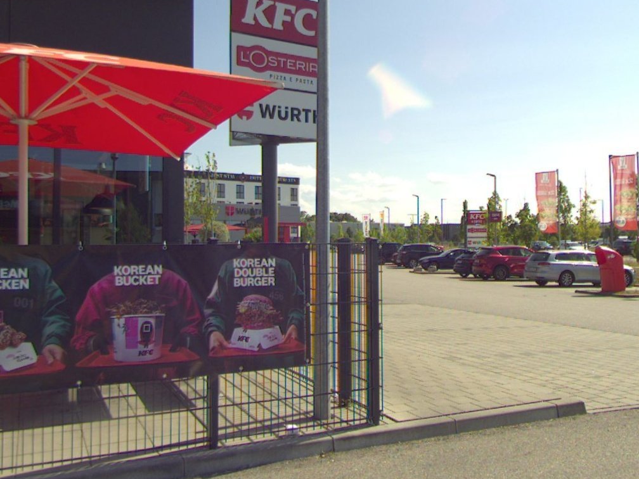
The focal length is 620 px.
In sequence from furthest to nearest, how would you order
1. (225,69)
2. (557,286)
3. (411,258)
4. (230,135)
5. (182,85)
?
1. (230,135)
2. (411,258)
3. (557,286)
4. (182,85)
5. (225,69)

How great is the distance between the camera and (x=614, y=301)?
15.8 m

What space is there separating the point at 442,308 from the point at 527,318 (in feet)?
7.66

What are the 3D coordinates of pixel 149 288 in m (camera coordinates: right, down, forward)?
(-1.04, 0.29, 3.83)

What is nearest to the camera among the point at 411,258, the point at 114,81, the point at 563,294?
the point at 114,81

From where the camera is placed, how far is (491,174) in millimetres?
38906

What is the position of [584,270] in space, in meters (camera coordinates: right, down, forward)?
(10.79, 1.21, 25.46)

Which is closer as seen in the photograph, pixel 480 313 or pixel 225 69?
pixel 225 69

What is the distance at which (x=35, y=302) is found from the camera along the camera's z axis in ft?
11.7

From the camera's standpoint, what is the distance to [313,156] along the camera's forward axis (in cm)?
466

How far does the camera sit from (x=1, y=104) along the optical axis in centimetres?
593

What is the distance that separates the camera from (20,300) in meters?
3.52

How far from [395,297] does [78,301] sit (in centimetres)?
1314

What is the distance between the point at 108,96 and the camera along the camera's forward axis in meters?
7.16

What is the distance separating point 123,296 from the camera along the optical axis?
3747mm

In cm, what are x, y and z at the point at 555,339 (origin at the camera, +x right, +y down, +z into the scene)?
(337, 138, 895)

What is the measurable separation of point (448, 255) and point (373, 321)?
30.1 meters

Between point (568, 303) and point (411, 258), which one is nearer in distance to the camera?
point (568, 303)

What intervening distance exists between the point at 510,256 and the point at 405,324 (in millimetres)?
20858

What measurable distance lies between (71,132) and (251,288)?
4885 mm

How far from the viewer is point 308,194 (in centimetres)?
464

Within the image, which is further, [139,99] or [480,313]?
[480,313]

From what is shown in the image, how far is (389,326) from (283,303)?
6.11 m
